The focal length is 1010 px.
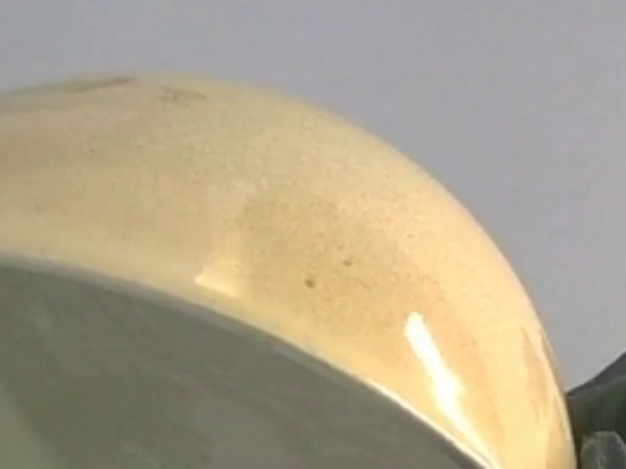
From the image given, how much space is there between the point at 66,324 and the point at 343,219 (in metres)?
0.08

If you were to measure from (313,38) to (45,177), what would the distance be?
56.0 cm

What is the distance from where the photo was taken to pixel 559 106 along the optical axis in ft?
2.09

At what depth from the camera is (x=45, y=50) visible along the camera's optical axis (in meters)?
0.68

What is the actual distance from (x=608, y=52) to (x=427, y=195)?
0.55m

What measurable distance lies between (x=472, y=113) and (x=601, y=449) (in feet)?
1.77

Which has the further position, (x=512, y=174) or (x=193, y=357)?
(x=512, y=174)

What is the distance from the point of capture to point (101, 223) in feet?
0.32

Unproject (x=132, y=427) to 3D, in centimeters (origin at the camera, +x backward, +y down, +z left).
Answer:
(-18.5, 3.4, 3.0)

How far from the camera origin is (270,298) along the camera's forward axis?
0.10 meters

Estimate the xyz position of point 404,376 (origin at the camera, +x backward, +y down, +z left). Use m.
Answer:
(-0.098, 0.014, -0.009)

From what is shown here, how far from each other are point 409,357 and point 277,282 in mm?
15

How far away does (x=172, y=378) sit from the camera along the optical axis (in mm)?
183

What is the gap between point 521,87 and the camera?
63.9cm

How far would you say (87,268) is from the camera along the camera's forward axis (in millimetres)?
95

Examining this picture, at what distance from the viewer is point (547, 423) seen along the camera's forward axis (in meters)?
0.11

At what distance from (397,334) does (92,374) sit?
0.303 ft

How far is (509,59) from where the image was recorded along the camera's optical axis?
0.64m

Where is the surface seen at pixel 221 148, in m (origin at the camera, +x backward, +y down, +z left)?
(-0.110, -0.009, 0.009)
